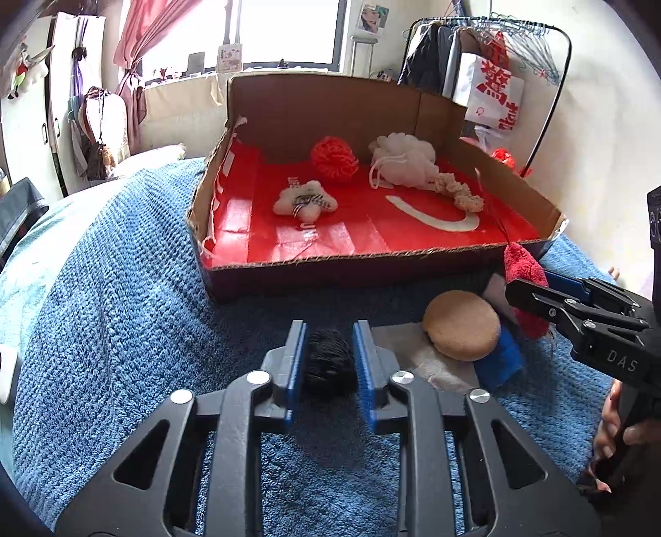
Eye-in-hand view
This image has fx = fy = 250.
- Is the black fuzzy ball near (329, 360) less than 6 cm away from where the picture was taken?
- nope
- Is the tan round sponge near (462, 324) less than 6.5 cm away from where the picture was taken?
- nope
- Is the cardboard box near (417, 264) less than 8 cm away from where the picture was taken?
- nope
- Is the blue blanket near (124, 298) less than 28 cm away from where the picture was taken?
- yep
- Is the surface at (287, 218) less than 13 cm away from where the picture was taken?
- nope
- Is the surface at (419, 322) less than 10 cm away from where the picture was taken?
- nope
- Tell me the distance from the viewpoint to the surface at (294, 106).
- 30.0 cm
